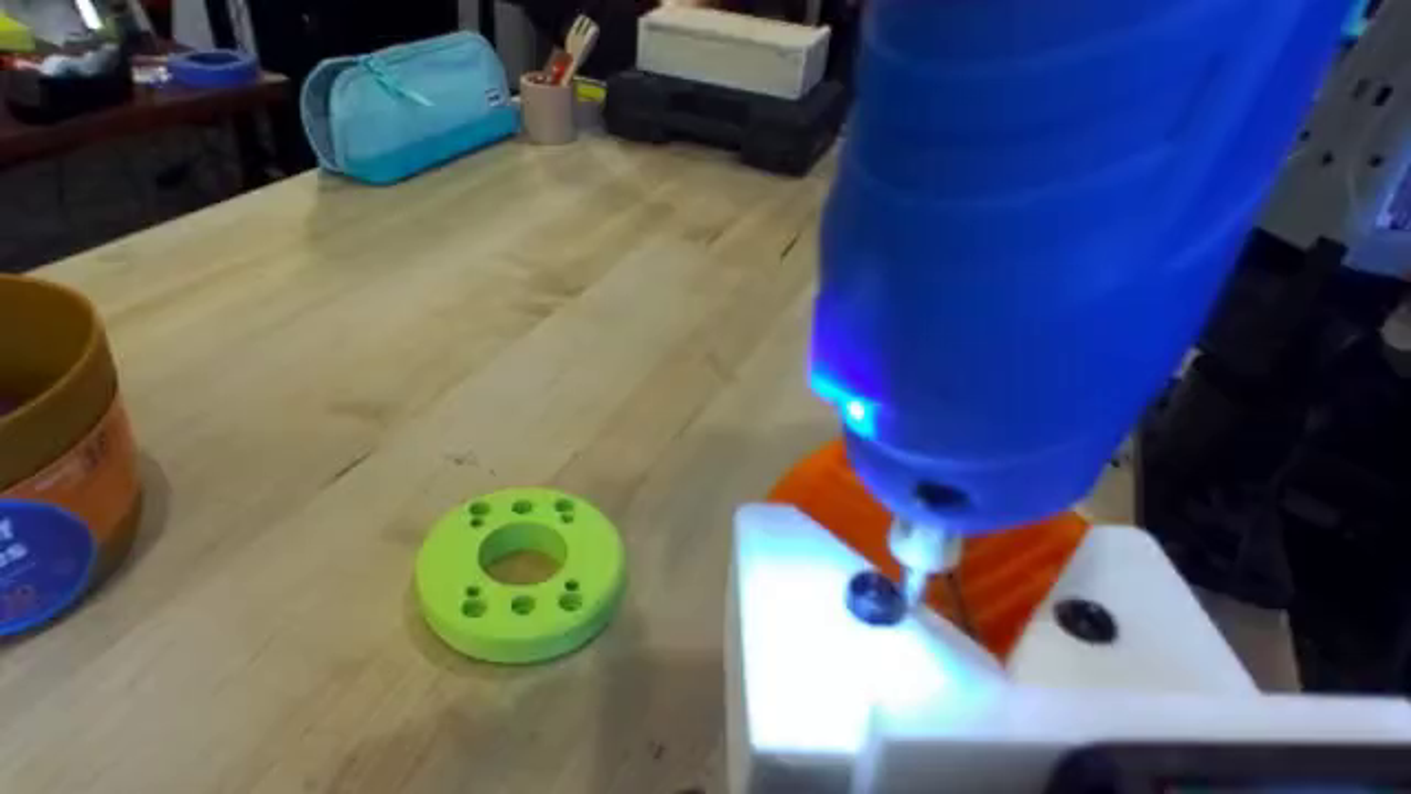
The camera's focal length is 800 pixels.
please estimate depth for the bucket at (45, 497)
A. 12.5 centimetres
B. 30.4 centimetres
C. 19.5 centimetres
B. 30.4 centimetres
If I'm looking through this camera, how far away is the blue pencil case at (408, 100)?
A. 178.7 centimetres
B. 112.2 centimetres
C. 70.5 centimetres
C. 70.5 centimetres
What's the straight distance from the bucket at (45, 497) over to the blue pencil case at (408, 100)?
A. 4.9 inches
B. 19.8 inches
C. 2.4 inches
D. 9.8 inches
B. 19.8 inches
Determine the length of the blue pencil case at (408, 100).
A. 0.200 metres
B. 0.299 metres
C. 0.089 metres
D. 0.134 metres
A. 0.200 metres
